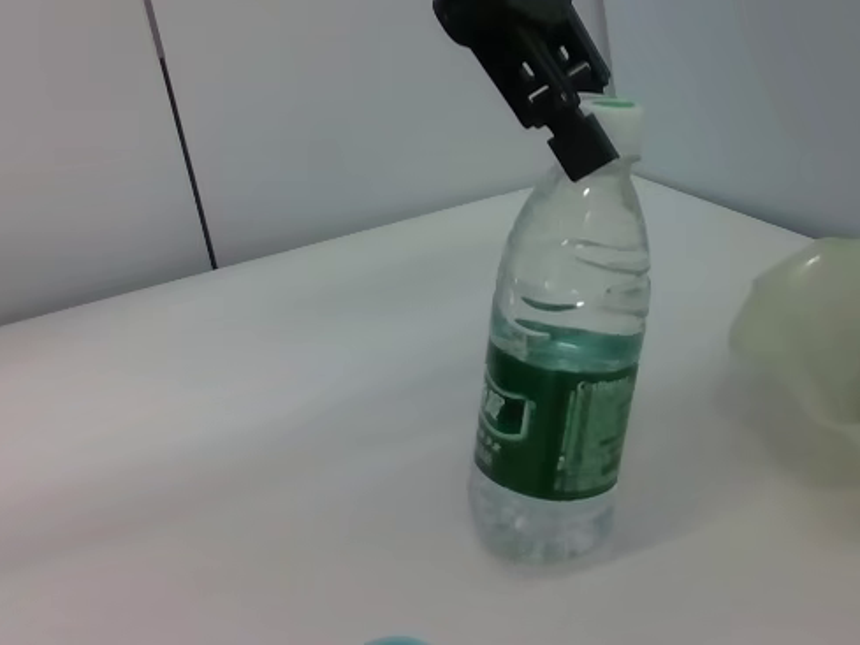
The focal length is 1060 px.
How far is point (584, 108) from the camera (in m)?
0.389
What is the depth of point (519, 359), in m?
0.397
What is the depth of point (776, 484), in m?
0.456
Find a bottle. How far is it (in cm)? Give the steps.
Position in the image: (572, 280)
Edges: (527, 563), (605, 97)
Apparent span = sqrt((605 - 527)**2 + (563 - 97)**2) = 472 px
True span ~ 18.7 cm
Depth = focal length * true span / apparent span = 1060 * 18.7 / 472 = 42.0 cm
